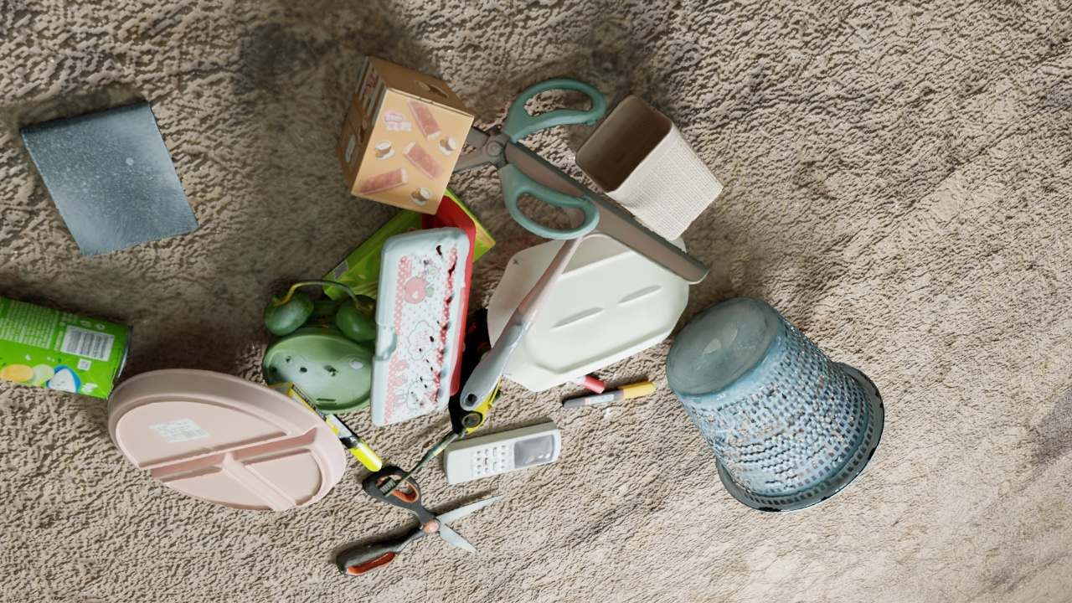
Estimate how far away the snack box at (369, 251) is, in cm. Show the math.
Opposite edges: (323, 290), (476, 217)
Actual size across the view ≈ 16.8 cm
Size in the image = √((476 − 323)² + (290 − 217)²) = 170 px
Focal length ≈ 770 px
Distance = focal length × actual size ÷ size in the image = 770 × 16.8 ÷ 170 = 76.1 cm
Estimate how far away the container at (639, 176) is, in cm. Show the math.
Opposite edges: (601, 123), (698, 216)
Actual size across the view ≈ 13.5 cm
Size in the image = √((698 − 601)² + (216 − 123)²) = 134 px
Distance = focal length × actual size ÷ size in the image = 770 × 13.5 ÷ 134 = 77.6 cm
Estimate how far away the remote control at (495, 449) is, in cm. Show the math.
Opposite edges: (444, 465), (561, 439)
Actual size across the view ≈ 15.0 cm
Size in the image = √((561 − 444)² + (465 − 439)²) = 120 px
Distance = focal length × actual size ÷ size in the image = 770 × 15.0 ÷ 120 = 96.2 cm
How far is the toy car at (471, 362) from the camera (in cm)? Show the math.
Opposite edges: (485, 308), (458, 433)
Actual size across the view ≈ 14.0 cm
Size in the image = √((485 − 458)² + (433 − 308)²) = 128 px
Distance = focal length × actual size ÷ size in the image = 770 × 14.0 ÷ 128 = 84.2 cm
